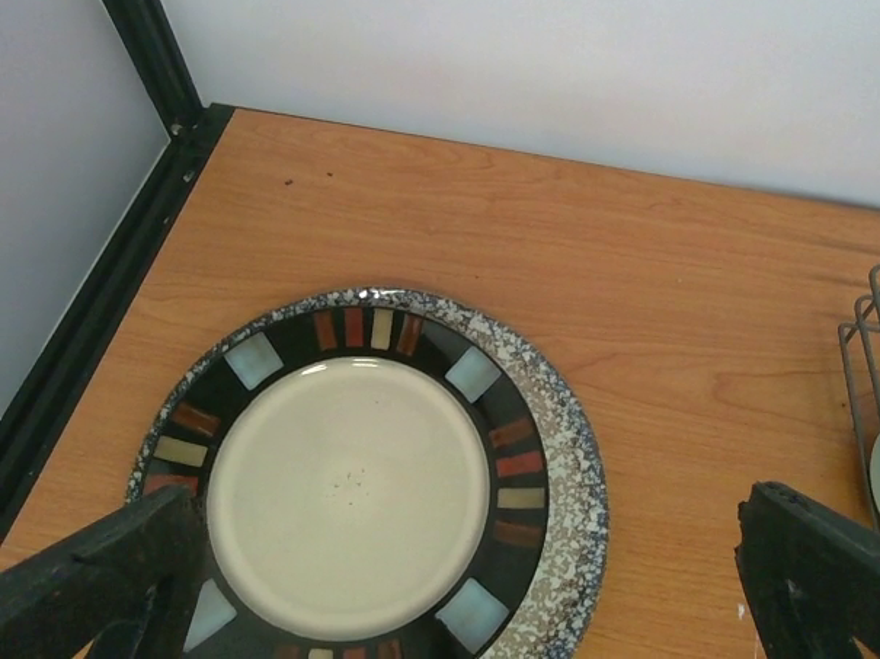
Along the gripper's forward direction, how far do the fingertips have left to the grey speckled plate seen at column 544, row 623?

13.4 cm

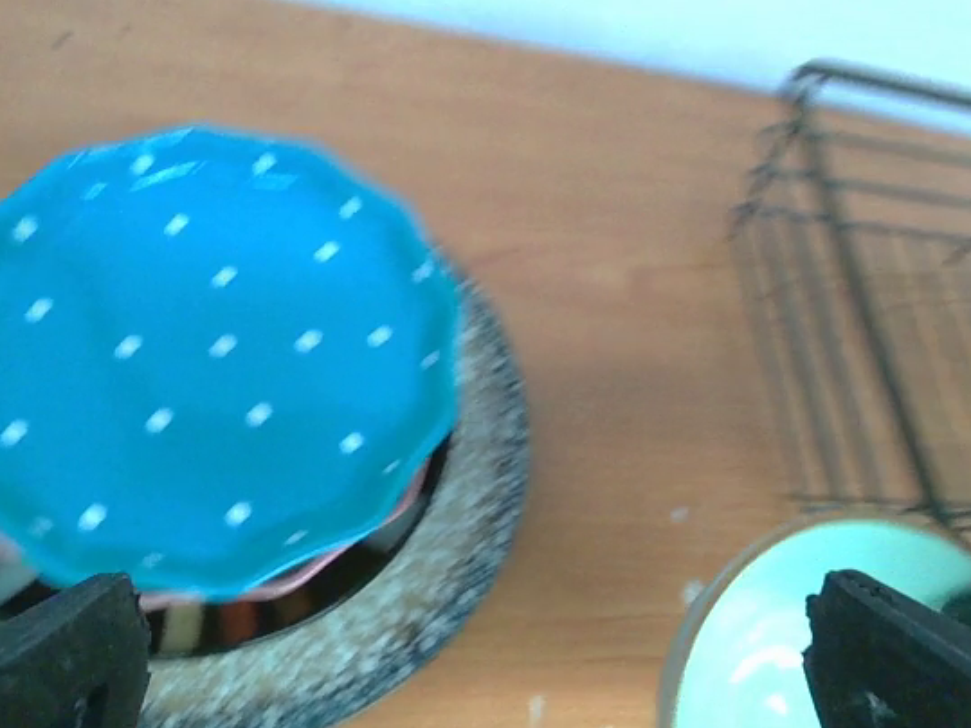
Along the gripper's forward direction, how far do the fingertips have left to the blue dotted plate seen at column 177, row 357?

17.4 cm

